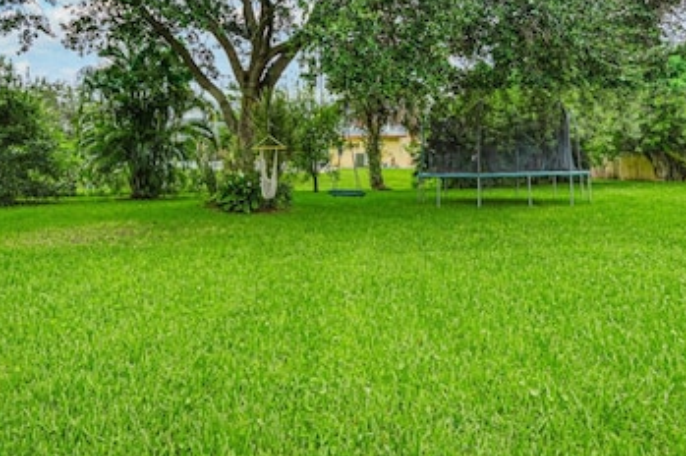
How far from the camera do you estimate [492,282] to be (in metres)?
4.03

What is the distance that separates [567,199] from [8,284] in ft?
31.2

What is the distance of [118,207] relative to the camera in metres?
10.6

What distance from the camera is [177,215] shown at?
8.76 meters

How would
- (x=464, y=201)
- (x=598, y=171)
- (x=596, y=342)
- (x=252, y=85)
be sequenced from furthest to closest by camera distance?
(x=598, y=171)
(x=464, y=201)
(x=252, y=85)
(x=596, y=342)

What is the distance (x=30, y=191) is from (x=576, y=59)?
1056 centimetres

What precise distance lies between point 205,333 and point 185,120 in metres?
10.6

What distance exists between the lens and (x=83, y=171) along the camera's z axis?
1302 centimetres

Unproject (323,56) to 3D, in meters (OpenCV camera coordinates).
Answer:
(-0.20, -1.73, 5.73)

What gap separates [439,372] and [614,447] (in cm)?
71

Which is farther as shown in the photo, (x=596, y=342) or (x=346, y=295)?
(x=346, y=295)

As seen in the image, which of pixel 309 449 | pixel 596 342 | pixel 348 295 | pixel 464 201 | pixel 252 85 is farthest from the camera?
pixel 464 201

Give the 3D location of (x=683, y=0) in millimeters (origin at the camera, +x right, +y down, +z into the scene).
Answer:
(4986, -3347, 8494)

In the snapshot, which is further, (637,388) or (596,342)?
(596,342)

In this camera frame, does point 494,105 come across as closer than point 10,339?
No

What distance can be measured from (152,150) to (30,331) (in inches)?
403

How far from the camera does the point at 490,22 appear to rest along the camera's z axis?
250 inches

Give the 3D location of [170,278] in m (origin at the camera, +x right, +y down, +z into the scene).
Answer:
(-1.25, 0.35, 4.30)

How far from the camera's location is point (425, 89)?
654 centimetres

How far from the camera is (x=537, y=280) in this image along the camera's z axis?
411 cm

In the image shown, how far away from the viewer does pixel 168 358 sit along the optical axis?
2.60 m

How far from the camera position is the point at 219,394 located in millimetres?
2216

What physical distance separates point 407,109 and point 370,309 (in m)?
11.6
